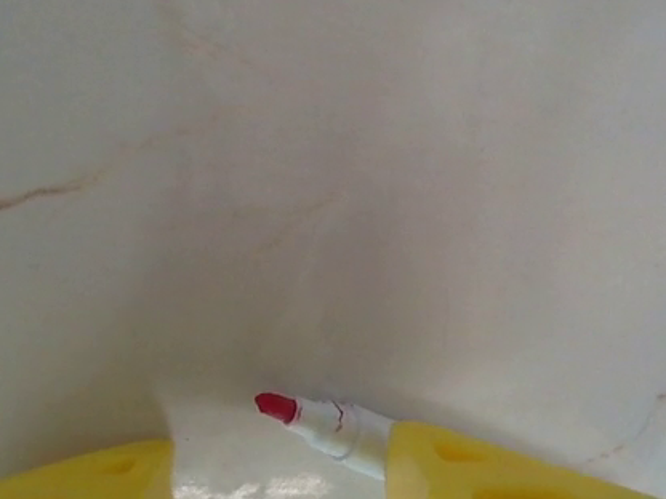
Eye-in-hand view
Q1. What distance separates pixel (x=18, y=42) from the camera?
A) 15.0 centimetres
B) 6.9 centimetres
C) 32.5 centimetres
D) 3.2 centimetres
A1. B

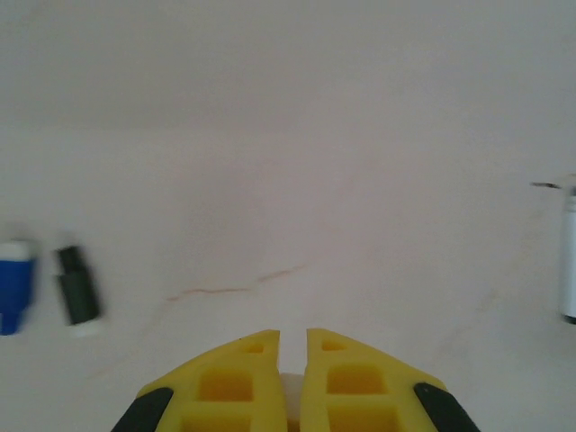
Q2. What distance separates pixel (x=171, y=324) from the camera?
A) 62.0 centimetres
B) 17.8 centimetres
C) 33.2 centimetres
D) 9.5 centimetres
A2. B

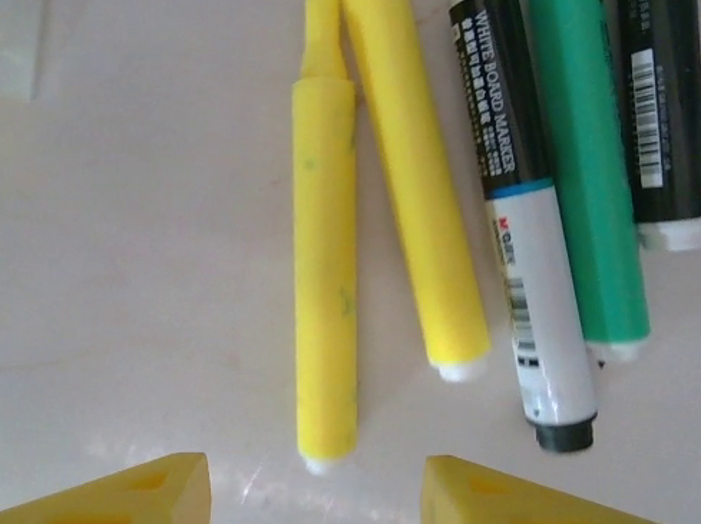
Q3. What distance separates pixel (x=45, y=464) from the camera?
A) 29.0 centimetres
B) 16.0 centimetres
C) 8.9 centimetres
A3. B

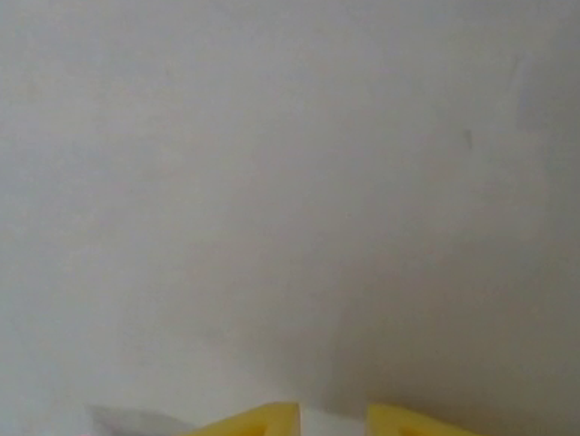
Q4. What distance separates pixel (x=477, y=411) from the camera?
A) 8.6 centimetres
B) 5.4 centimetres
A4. A

